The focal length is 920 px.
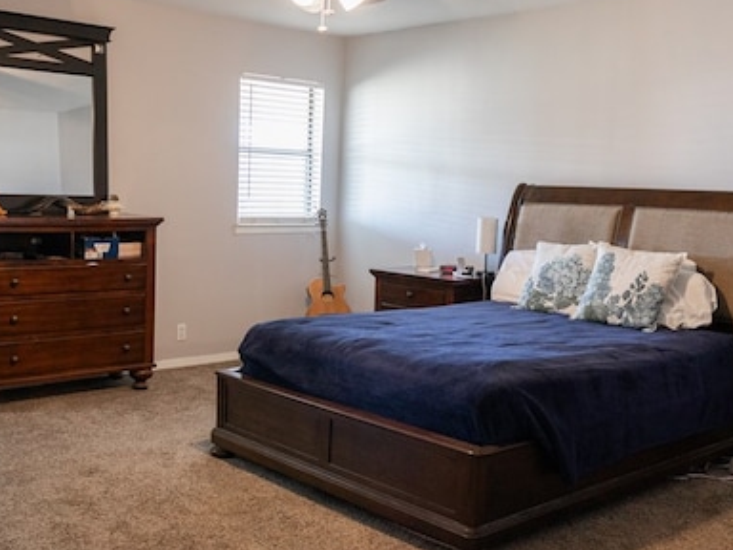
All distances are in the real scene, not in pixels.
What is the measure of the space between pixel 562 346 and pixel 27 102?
11.2 ft

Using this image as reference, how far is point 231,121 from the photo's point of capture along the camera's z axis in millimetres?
6387

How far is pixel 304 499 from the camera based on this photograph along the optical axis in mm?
3723

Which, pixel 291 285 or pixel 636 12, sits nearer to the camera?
pixel 636 12

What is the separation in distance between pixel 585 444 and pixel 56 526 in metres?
1.98

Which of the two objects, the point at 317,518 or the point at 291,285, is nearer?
the point at 317,518

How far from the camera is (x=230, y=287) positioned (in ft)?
21.3

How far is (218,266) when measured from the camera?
6426mm

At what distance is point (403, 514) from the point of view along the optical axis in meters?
3.34

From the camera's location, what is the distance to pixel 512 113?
587cm

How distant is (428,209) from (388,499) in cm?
332

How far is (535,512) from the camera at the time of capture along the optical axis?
335 centimetres

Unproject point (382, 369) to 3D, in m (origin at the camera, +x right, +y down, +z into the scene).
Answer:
(0.06, 0.36, 3.53)

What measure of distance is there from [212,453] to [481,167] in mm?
2801

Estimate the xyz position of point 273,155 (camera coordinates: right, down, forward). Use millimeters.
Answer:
(-680, -873, 6708)

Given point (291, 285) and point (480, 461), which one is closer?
point (480, 461)

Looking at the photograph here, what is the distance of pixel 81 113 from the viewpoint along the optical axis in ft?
18.2

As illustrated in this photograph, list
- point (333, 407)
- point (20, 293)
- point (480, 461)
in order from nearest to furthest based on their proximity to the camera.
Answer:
point (480, 461) → point (333, 407) → point (20, 293)

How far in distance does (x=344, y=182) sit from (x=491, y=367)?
3.94 m

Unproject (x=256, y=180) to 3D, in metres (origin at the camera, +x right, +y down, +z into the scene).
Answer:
(-0.80, -0.68, 6.63)

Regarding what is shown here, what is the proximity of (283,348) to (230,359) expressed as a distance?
2.54 meters

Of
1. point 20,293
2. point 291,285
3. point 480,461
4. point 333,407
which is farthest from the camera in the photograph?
point 291,285

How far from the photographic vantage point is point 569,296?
4735mm
